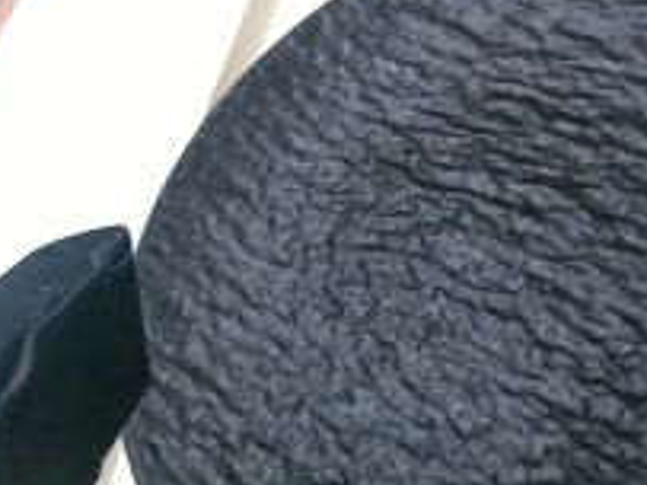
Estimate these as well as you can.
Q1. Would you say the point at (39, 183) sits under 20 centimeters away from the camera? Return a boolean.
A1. false

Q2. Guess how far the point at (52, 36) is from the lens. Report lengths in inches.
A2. Approximately 17 inches.

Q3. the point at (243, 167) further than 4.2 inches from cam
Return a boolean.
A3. true

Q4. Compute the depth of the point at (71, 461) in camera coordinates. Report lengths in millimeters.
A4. Depth: 79 millimeters.

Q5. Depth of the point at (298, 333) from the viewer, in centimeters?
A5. It's roughly 18 centimeters from the lens.

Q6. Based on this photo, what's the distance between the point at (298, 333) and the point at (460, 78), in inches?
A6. I'd say 3 inches.

